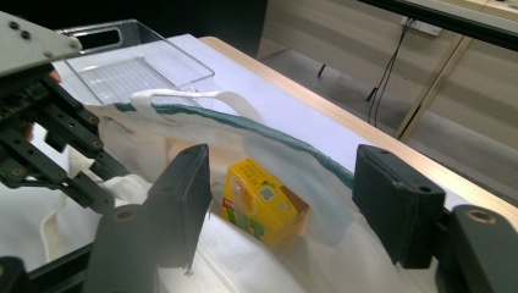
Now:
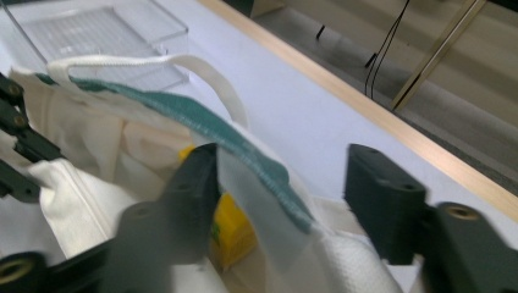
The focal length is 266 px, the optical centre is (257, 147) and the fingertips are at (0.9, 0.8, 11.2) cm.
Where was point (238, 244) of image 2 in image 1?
[280, 244]
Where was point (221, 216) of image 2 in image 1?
[269, 217]
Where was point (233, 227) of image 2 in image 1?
[280, 225]
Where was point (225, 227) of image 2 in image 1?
[272, 227]
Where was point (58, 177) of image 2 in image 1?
[131, 189]
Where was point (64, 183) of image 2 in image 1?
[137, 193]
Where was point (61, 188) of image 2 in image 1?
[135, 197]
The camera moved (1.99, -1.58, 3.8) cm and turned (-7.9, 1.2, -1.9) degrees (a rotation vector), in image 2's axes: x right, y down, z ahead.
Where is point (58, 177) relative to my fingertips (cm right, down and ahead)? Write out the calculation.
Match in image 1: (131, 189)
Lens distortion: small
With the camera's turn undone = (131, 189) rotated by (7.9, -1.2, 1.9) degrees = (125, 148)
Disparity in x = 125 − 58 = 67 px
Pixels from centre = 125 − 257 = -132 px
Depth = (focal length × move right − pixels from centre × move ahead) ÷ disparity = (266 × 1.99 − (-132) × 3.8) ÷ 67 = (529.34 − (-501.6)) ÷ 67 = 1030.94 ÷ 67 = 15.4 cm
Right of the camera ≈ -11.7 cm
Down from the camera ≈ 1.8 cm
From the fingertips = (right, down, depth) − fingertips = (-11.7, 1.8, 15.4) − (0.9, 0.8, 11.2) = (-12.6, 1.0, 4.2) cm
Is that point where the fingertips would close? no
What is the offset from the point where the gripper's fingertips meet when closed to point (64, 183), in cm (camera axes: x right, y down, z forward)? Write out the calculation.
Match in image 1: (137, 193)
Lens distortion: small
With the camera's turn undone = (137, 193) rotated by (7.9, -1.2, 1.9) degrees = (131, 152)
Disparity in x = 131 − 64 = 67 px
Pixels from centre = 131 − 257 = -126 px
Depth = (focal length × move right − pixels from centre × move ahead) ÷ disparity = (266 × 1.99 − (-126) × 3.8) ÷ 67 = (529.34 − (-478.8)) ÷ 67 = 1008.14 ÷ 67 = 15.0 cm
Right of the camera ≈ -11.0 cm
Down from the camera ≈ 2.1 cm
From the fingertips = (right, down, depth) − fingertips = (-11.0, 2.1, 15.0) − (0.9, 0.8, 11.2) = (-11.9, 1.3, 3.8) cm
Is that point where the fingertips would close? no
